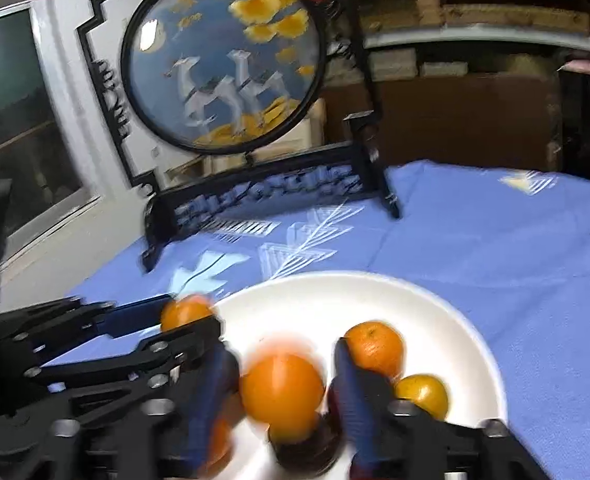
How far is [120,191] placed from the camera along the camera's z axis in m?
1.277

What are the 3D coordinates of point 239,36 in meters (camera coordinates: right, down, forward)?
(-0.074, -0.285, 0.379)

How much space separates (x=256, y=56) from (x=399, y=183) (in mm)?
301

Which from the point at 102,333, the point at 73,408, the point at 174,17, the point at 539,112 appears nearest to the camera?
the point at 73,408

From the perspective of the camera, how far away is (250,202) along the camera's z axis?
0.498 meters

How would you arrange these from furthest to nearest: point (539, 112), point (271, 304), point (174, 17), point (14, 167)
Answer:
1. point (14, 167)
2. point (539, 112)
3. point (174, 17)
4. point (271, 304)

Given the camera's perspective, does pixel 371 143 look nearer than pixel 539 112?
Yes

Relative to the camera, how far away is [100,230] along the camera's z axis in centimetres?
121.1

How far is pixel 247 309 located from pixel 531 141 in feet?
3.395

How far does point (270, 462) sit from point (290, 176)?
1.280ft

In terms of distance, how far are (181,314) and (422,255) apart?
26.0 cm

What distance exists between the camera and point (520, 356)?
7.33 inches

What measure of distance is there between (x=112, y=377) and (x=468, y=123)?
1.122 m

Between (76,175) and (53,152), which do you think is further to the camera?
(76,175)

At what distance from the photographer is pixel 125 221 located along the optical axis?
4.281 ft

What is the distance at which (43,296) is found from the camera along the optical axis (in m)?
0.987

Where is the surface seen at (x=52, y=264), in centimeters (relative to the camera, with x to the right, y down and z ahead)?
(-98.0, 7.9, 103.3)

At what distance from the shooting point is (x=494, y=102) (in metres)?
0.823

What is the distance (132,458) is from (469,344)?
7.84 inches

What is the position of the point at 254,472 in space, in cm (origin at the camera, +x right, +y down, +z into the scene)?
(-2.4, 14.3, 16.1)

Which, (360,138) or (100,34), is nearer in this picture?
(360,138)

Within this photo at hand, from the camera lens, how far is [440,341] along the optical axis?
202 mm

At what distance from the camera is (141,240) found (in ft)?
1.863
